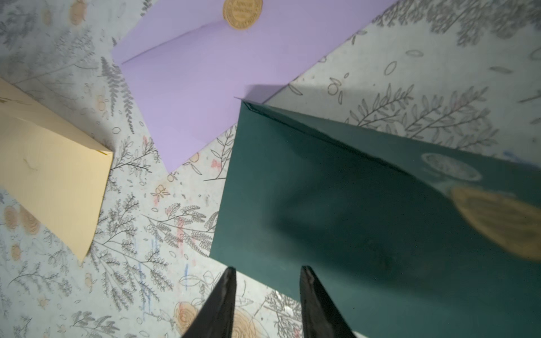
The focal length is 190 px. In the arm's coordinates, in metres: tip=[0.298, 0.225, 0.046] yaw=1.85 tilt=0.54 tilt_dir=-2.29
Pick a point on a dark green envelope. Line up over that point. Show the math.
Dark green envelope: at (335, 200)
Spot straight below the gripper: (283, 251)
Error right in the picture ~ 0.031 m
Error up in the picture ~ 0.034 m
Picture right, in the arm's axes = (cos(yaw), sin(yaw)) = (cos(1.85), sin(1.85)) = (-0.276, 0.961)
Picture up, in the arm's axes = (-sin(yaw), cos(yaw)) = (-0.961, -0.276)
Move = error right * picture right + error up * picture up = 0.031 * (-0.276, 0.961) + 0.034 * (-0.961, -0.276) = (-0.041, 0.020) m
Target = tip + move = (0.298, 0.225) + (-0.041, 0.020) = (0.257, 0.245) m
Length of the move = sqrt((-0.041)**2 + 0.020**2) = 0.046 m
Lined up before the move (within 0.02 m)? 0.046 >= 0.02, so no
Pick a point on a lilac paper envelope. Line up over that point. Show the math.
Lilac paper envelope: at (192, 64)
Spot straight below the gripper: (283, 251)
Error right in the picture ~ -0.067 m
Error up in the picture ~ 0.121 m
Picture right, in the arm's axes = (cos(yaw), sin(yaw)) = (cos(1.85), sin(1.85)) = (-0.276, 0.961)
Picture up, in the arm's axes = (-sin(yaw), cos(yaw)) = (-0.961, -0.276)
Move = error right * picture right + error up * picture up = -0.067 * (-0.276, 0.961) + 0.121 * (-0.961, -0.276) = (-0.098, -0.098) m
Target = tip + move = (0.298, 0.225) + (-0.098, -0.098) = (0.200, 0.127) m
Length of the move = sqrt((-0.098)**2 + (-0.098)**2) = 0.139 m
Lined up before the move (within 0.02 m)? 0.139 >= 0.02, so no
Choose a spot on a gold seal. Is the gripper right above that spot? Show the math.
Gold seal: at (241, 11)
Spot straight below the gripper: (283, 251)
Error right in the picture ~ -0.028 m
Error up in the picture ~ 0.146 m
Picture right, in the arm's axes = (cos(yaw), sin(yaw)) = (cos(1.85), sin(1.85)) = (-0.276, 0.961)
Picture up, in the arm's axes = (-sin(yaw), cos(yaw)) = (-0.961, -0.276)
Move = error right * picture right + error up * picture up = -0.028 * (-0.276, 0.961) + 0.146 * (-0.961, -0.276) = (-0.133, -0.067) m
Target = tip + move = (0.298, 0.225) + (-0.133, -0.067) = (0.165, 0.158) m
Length of the move = sqrt((-0.133)**2 + (-0.067)**2) = 0.149 m
Lined up (within 0.02 m)? 0.149 >= 0.02, so no
